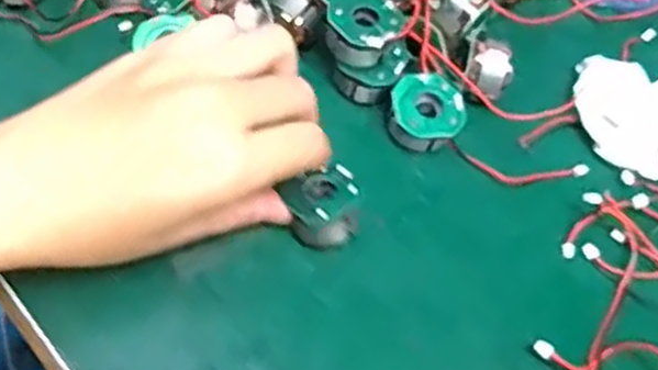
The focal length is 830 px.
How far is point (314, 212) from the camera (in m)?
0.32
